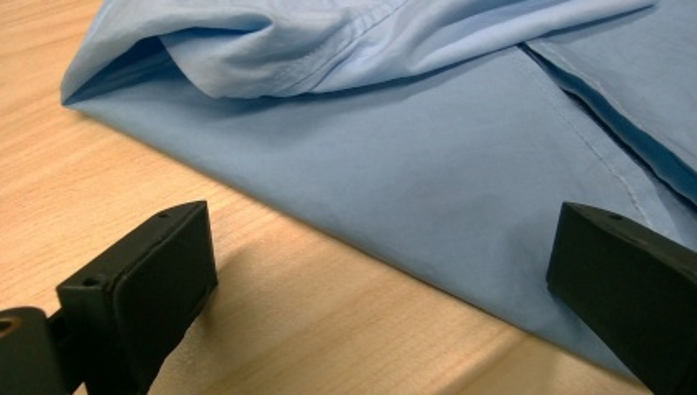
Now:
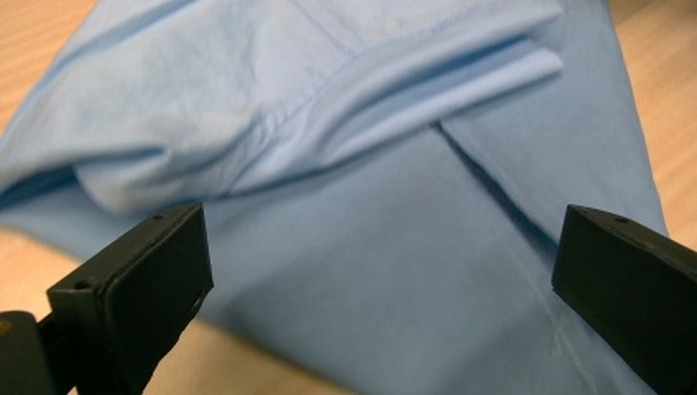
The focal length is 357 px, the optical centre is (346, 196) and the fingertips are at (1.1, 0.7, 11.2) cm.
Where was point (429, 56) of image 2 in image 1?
out of view
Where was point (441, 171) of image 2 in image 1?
[531, 90]
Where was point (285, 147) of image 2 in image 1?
[373, 49]
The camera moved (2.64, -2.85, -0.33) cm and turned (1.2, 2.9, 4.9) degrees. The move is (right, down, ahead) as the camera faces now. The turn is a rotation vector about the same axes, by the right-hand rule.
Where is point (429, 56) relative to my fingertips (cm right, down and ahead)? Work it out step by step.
Same point in image 1: out of view, so can't triangulate
Depth ≈ 15.5 cm
Right of the camera = (x - centre x) × depth / focal length = (429 - 346) × 15.5 / 357 = 3.6 cm
Down from the camera = (y - centre y) × depth / focal length = (56 - 196) × 15.5 / 357 = -6.1 cm
From the fingertips = (right, down, depth) - fingertips = (3.6, -6.1, 15.5) - (1.1, 0.7, 11.2) = (2.5, -6.8, 4.3) cm
Between the fingers? no
